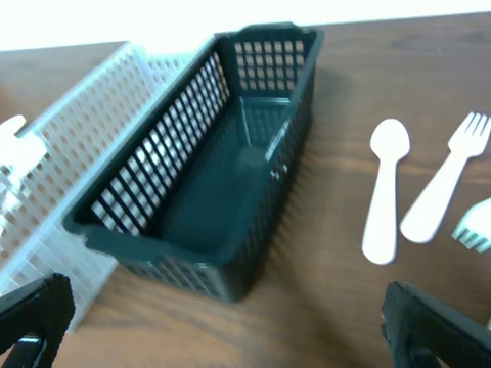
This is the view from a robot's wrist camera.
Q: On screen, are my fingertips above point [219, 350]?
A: yes
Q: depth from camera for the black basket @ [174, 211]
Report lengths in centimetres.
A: 32.1
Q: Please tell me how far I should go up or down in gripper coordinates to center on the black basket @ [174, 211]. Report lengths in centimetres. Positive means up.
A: -8.7
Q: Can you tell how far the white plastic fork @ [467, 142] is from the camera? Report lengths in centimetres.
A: 30.1
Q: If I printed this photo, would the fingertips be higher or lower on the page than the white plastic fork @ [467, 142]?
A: lower
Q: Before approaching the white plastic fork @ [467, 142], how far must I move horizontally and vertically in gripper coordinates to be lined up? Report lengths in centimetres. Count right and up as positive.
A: 22.1, -2.1
